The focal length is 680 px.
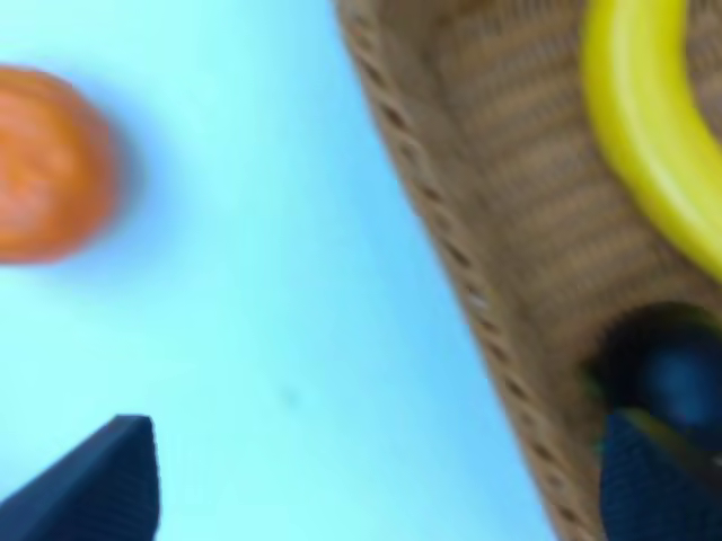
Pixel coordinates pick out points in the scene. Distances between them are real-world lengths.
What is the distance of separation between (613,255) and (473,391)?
8.8 cm

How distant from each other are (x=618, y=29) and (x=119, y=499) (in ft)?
0.786

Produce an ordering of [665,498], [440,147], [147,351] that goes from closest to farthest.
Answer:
[665,498] → [440,147] → [147,351]

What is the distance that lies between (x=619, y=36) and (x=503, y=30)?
0.049 meters

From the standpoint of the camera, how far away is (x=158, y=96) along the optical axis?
0.287 metres

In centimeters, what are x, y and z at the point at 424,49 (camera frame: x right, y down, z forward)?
(2.6, -9.3, 28.2)

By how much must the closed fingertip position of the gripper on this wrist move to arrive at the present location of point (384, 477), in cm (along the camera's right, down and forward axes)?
(0.6, 6.4, 19.9)

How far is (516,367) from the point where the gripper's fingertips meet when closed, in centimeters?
11.8

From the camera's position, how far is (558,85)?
291mm

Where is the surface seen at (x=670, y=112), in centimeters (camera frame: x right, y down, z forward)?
(11.5, -6.1, 25.5)

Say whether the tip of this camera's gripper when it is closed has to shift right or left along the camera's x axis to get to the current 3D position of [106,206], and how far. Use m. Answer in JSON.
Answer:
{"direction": "left", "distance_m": 0.099}

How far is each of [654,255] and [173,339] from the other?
21.5 centimetres

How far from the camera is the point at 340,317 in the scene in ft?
1.008

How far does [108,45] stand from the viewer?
28.2 cm

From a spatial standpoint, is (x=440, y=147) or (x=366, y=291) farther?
(x=366, y=291)

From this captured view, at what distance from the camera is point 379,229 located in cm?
30.4

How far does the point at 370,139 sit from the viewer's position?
298 millimetres

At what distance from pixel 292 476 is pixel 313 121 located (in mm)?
161

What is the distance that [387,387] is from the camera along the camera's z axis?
1.030 feet

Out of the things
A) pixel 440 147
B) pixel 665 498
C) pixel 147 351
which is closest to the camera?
pixel 665 498

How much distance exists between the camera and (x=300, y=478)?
1.033ft

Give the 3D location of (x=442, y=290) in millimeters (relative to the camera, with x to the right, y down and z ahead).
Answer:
(38, 7, 311)

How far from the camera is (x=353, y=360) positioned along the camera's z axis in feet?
1.019

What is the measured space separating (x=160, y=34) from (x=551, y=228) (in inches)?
7.24

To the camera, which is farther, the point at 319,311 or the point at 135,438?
the point at 319,311

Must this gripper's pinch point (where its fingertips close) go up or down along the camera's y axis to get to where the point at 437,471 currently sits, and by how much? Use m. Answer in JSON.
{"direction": "down", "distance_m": 0.062}

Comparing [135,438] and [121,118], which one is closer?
[135,438]
